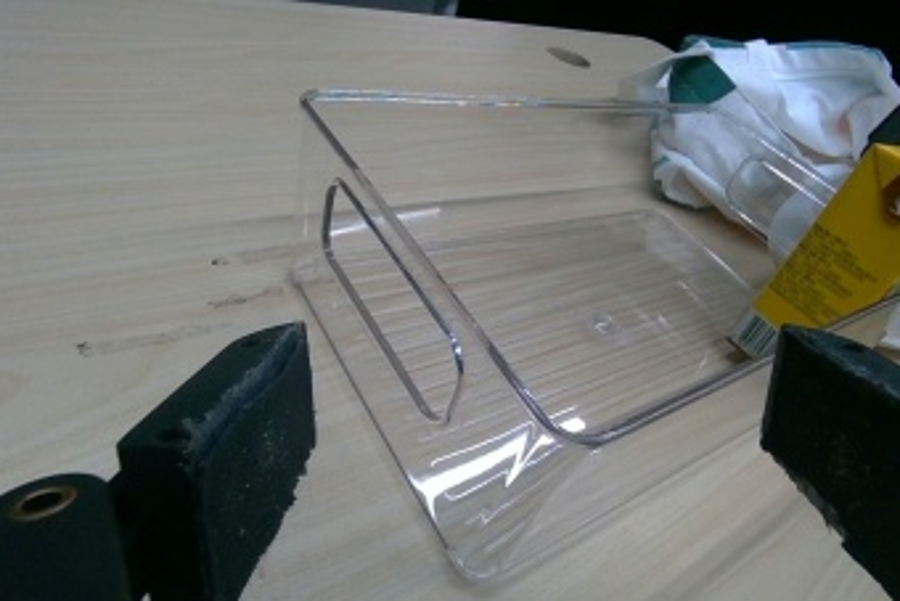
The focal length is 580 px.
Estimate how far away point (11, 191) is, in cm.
23.0
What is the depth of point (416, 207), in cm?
30.9
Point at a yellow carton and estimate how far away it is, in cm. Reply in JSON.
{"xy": [874, 244], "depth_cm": 22.6}
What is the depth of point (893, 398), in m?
0.07
